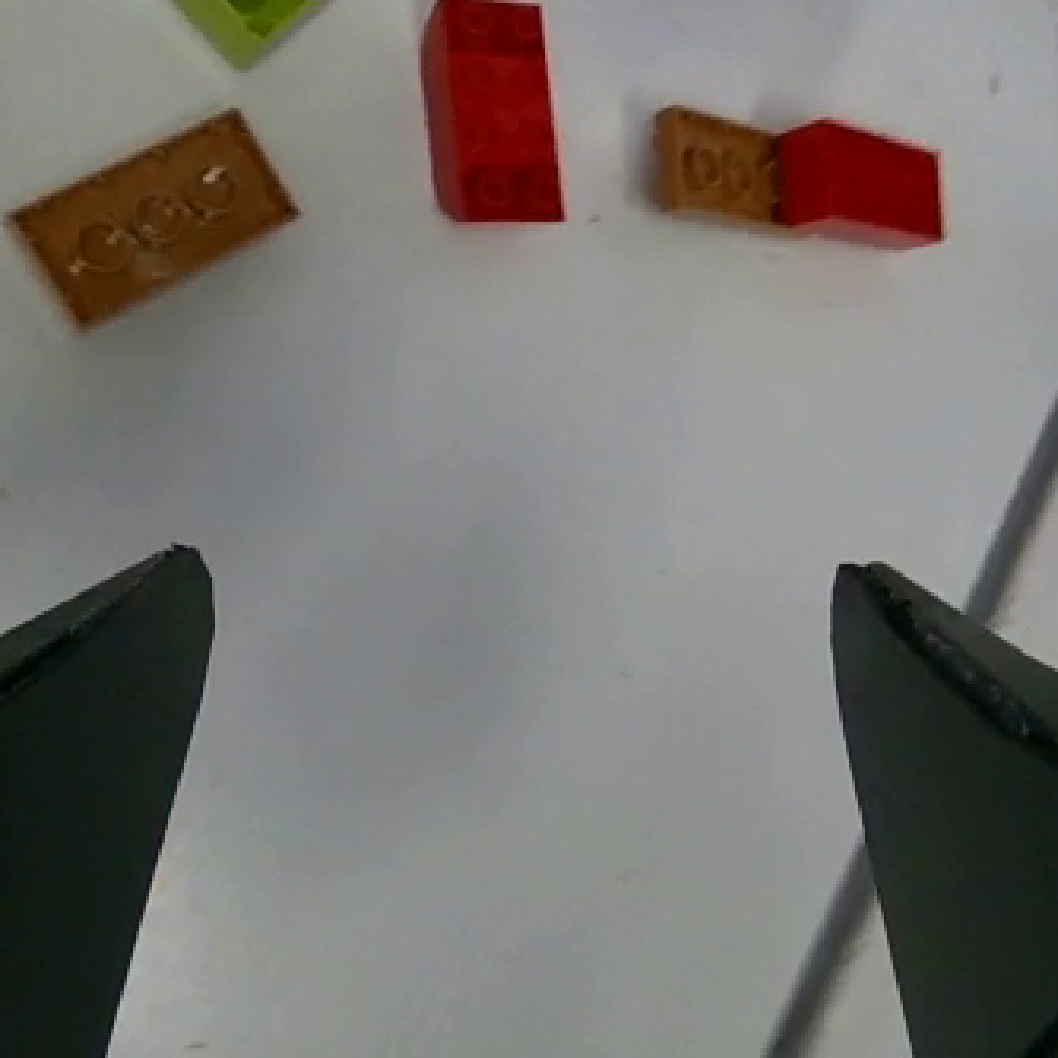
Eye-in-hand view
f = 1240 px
Prompt: Which way should the wrist shift in the image, right or left, to go from hovering above the red brick @ x=483, y=45 to hovering above the orange-brown brick @ x=201, y=194?
Response: left

Prompt: A hand sweeping in sideways from the left side of the frame would come level with which one first, the red brick @ x=483, y=45 or the orange-brown brick @ x=201, y=194?
Response: the orange-brown brick

